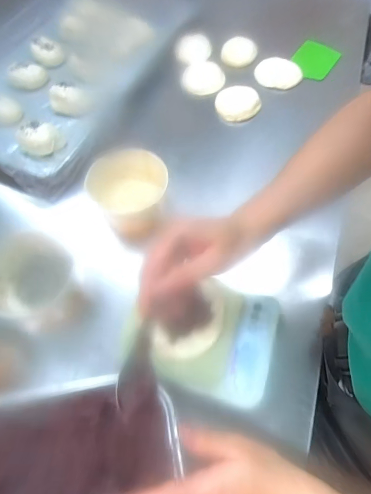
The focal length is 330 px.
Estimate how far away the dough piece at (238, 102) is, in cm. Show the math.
Edge pixels: (214, 104), (261, 104)
Real span ≈ 9.6 cm
Span in the image = 261 - 214 = 47 px
Depth = focal length × real span / span in the image = 330 × 9.6 / 47 = 67.4 cm
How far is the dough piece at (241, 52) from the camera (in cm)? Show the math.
Edge pixels: (220, 52), (257, 52)
Real span ≈ 8.4 cm
Span in the image = 257 - 220 = 37 px
Depth = focal length × real span / span in the image = 330 × 8.4 / 37 = 74.9 cm
